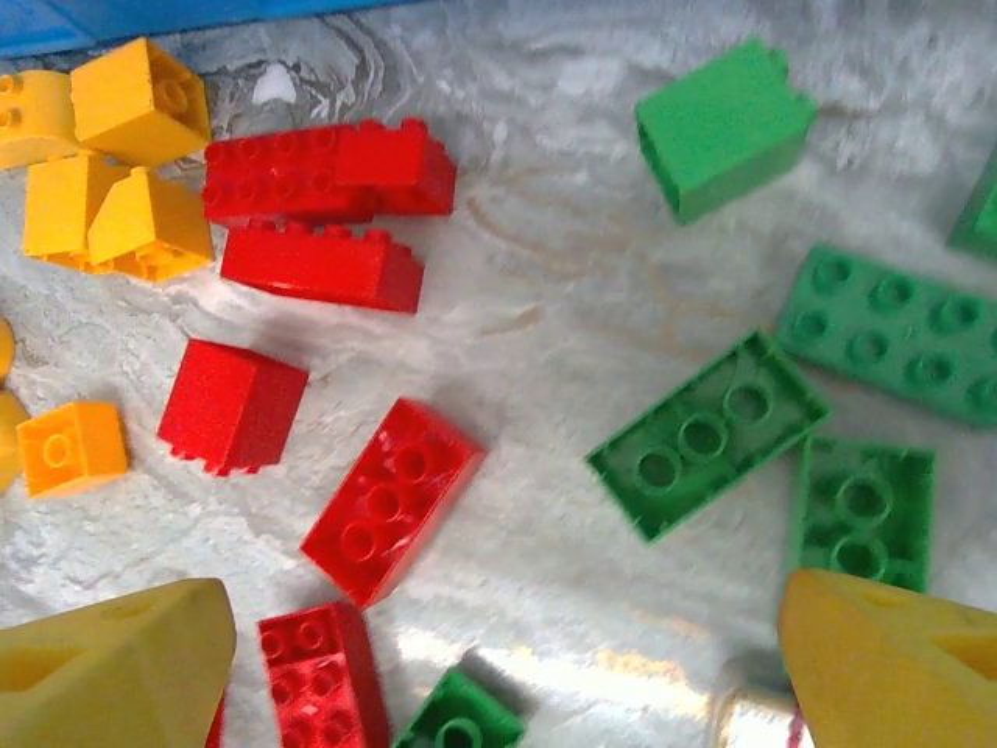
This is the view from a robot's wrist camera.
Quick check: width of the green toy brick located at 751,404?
Best guess: 31 mm.
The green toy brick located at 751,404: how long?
63 mm end to end.
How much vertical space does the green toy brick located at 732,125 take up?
Its top is 32 mm up.
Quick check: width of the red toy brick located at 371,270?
26 mm
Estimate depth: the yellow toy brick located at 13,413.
It's about 273 mm away.
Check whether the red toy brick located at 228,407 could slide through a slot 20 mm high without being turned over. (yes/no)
no
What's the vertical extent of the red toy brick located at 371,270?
Its top is 32 mm up.
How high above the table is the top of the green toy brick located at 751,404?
It reaches 23 mm.
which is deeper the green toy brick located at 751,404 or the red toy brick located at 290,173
It would be the red toy brick.
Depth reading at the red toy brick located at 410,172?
Around 198 mm.
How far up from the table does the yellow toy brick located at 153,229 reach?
Its top is 32 mm up.
